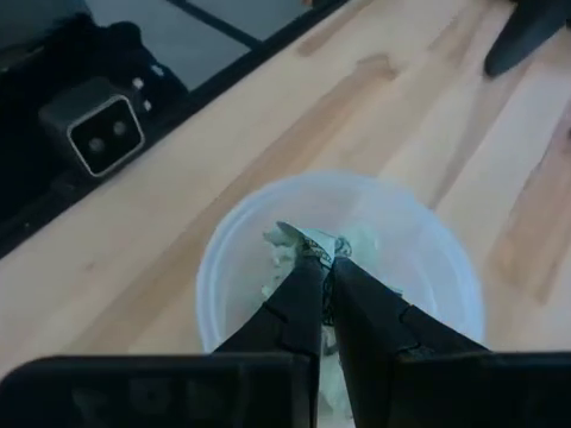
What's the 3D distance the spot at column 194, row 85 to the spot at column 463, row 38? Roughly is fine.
0.27 m.
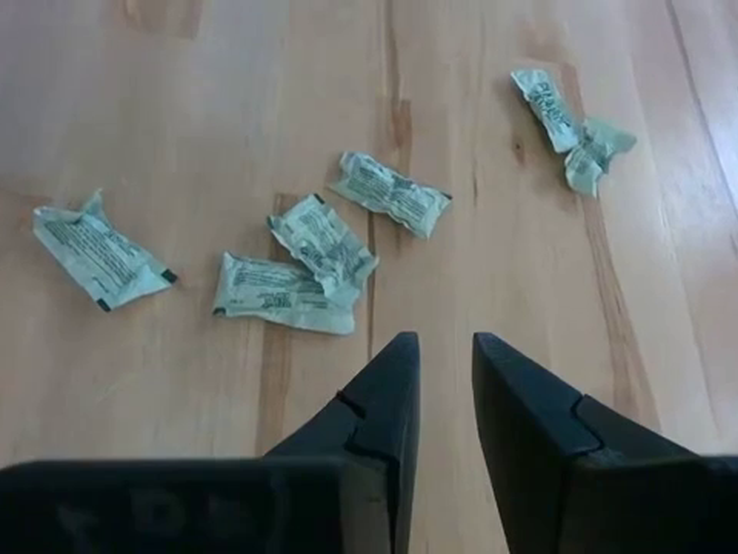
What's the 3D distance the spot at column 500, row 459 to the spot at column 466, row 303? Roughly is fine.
0.15 m.
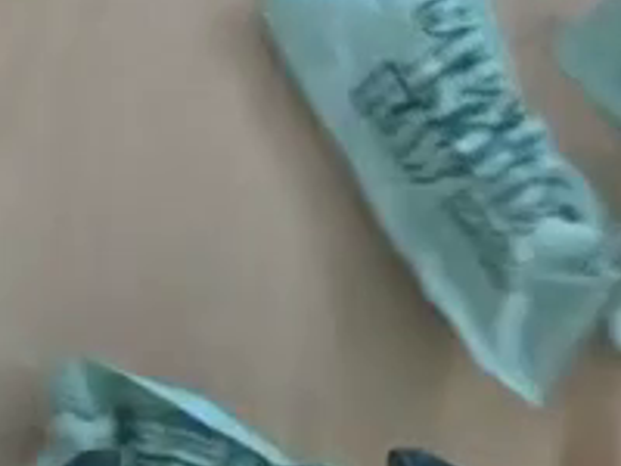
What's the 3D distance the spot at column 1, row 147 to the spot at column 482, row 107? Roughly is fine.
0.06 m.
